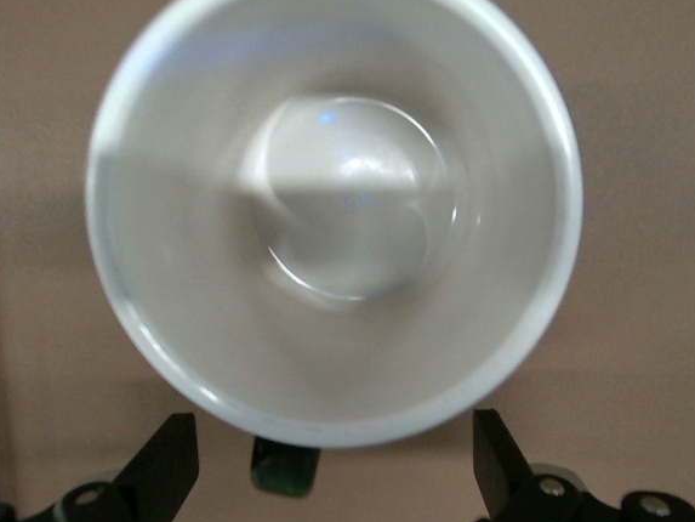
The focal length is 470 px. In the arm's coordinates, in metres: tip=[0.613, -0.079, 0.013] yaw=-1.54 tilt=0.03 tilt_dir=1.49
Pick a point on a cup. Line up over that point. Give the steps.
Cup: at (335, 181)
Spot straight below the gripper: (340, 394)
Gap right in the picture ≈ 0.001 m
Gap up in the picture ≈ 0.082 m
Picture right, in the arm's axes = (cos(yaw), sin(yaw)) = (cos(-1.54), sin(-1.54)) = (0.031, -1.000)
Picture up, in the arm's axes = (-sin(yaw), cos(yaw)) = (1.000, 0.031)
Move = gap right × picture right + gap up × picture up = 0.001 × (0.031, -1.000) + 0.082 × (1.000, 0.031) = (0.082, 0.002) m
Target = tip + move = (0.613, -0.079) + (0.082, 0.002) = (0.695, -0.077) m
Distance to move = √(0.082² + 0.002²) = 0.082 m
Already lined up (within 0.02 m)? 0.082 ≥ 0.02, so no
